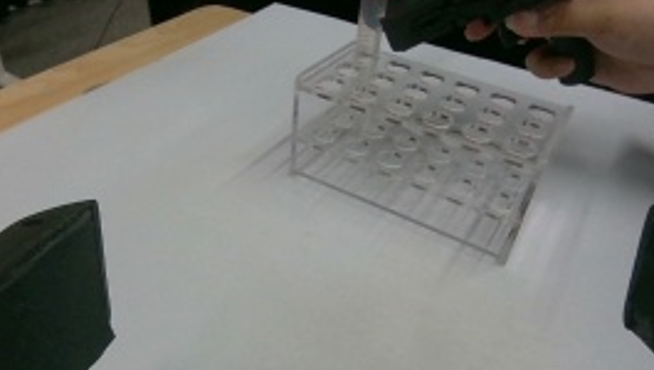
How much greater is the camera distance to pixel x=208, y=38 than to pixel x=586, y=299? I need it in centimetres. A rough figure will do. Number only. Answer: 25
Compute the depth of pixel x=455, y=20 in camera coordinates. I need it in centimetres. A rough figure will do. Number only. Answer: 32
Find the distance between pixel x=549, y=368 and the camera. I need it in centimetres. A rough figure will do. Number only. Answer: 26
